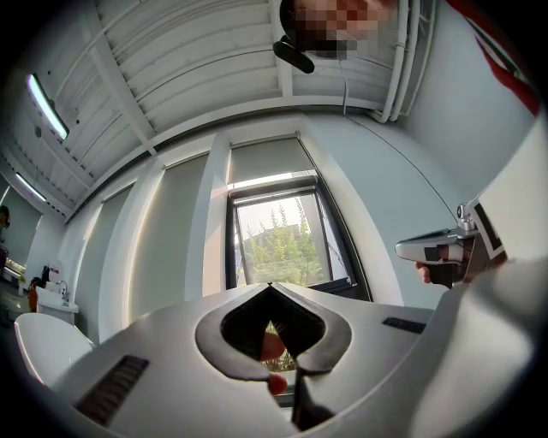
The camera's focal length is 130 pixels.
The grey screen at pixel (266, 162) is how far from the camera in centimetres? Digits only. 105.8
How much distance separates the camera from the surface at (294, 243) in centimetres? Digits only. 100.1
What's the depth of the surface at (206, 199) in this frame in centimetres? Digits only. 64.0
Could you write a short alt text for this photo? A fisheye view from a gripper looks up at a white beamed ceiling and a row of tall windows, one of them showing green leaves outside.
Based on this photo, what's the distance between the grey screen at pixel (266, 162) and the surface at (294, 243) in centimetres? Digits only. 72.7
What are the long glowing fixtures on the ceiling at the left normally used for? They are normally used to light up a room.
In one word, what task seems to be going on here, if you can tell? Unclear
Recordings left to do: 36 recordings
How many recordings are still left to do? There are 36 recordings left to do.
